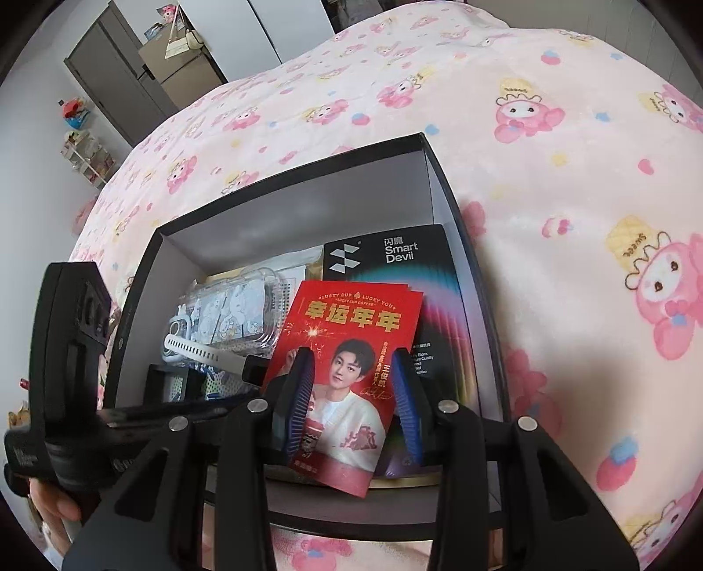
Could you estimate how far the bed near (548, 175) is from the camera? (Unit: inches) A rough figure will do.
7 inches
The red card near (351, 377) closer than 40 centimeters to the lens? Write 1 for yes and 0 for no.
1
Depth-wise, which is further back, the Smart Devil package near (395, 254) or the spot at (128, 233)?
the spot at (128, 233)
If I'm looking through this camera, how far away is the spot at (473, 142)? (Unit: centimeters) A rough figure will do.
23 centimeters
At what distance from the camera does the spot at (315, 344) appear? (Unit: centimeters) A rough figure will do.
18 centimeters
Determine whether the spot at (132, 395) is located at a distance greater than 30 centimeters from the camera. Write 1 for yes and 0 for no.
0
